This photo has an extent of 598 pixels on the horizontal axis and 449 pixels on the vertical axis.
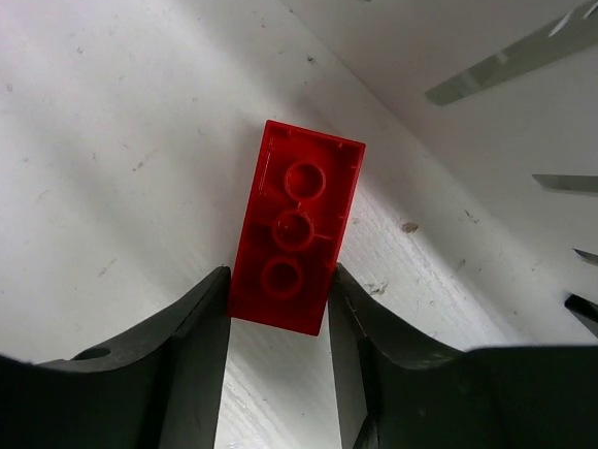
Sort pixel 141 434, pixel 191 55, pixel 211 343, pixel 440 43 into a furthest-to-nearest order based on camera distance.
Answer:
pixel 191 55
pixel 211 343
pixel 440 43
pixel 141 434

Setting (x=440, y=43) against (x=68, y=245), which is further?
(x=68, y=245)

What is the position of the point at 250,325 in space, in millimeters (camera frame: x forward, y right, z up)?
(155, -19, -38)

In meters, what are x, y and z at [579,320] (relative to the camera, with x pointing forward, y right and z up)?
(0.159, 0.109, -0.037)

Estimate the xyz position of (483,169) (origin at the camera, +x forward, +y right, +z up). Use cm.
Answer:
(12.4, 5.6, 1.7)

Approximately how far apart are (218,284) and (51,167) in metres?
0.080

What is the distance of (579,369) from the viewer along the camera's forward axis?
33mm

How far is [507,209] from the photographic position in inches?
5.32

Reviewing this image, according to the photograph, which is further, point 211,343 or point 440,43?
point 211,343

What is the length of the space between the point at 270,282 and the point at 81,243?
0.248 ft

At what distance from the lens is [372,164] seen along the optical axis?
14.9 centimetres

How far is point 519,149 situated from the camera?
95 mm

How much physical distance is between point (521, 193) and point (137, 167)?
0.413 feet

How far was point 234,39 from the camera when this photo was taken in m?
0.141

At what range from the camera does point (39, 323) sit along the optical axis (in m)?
0.153

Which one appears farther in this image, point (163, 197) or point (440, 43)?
point (163, 197)

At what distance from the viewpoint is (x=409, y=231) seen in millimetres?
152

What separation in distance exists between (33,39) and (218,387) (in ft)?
0.438

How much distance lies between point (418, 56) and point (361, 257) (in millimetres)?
77

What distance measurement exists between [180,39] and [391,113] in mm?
79

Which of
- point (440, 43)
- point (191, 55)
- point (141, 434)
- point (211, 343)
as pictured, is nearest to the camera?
point (141, 434)

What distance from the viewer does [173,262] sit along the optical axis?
0.151 meters

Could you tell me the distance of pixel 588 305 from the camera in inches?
5.93
